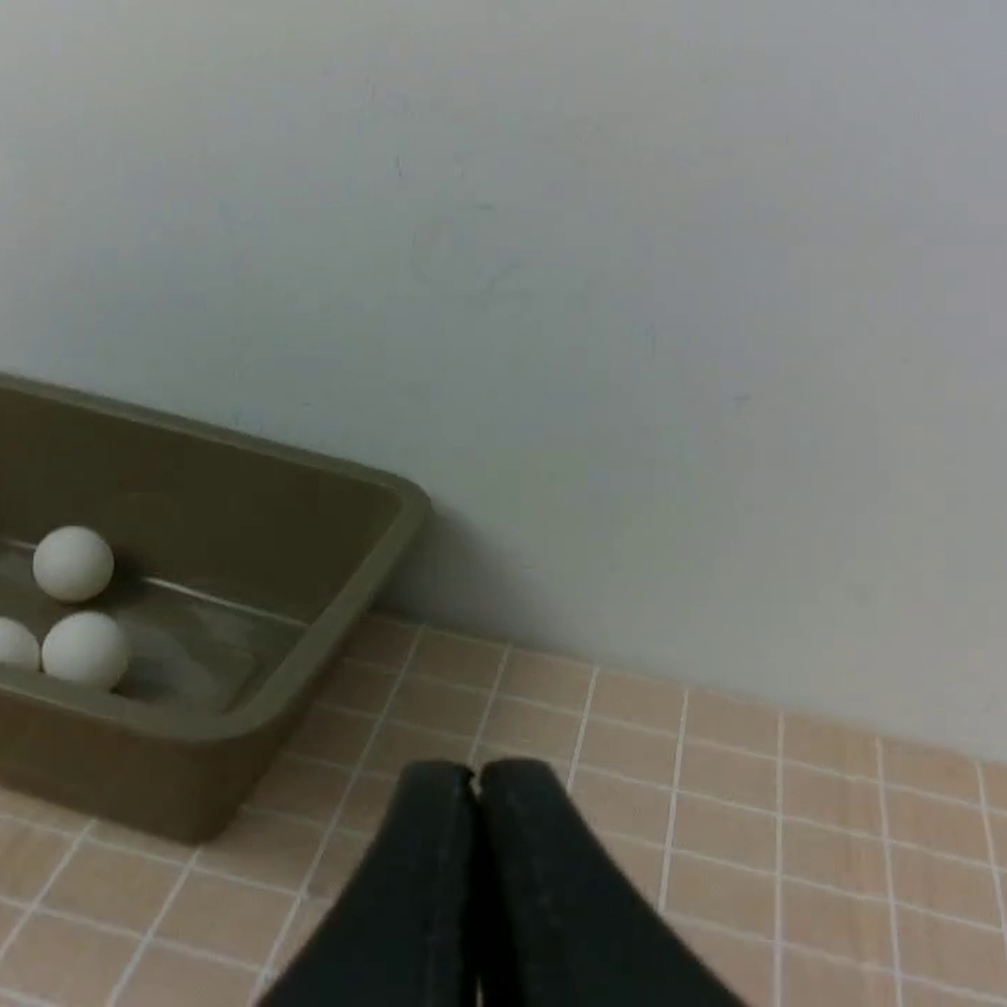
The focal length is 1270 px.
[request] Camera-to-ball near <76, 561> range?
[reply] 65 centimetres
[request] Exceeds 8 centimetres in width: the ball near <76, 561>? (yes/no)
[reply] no
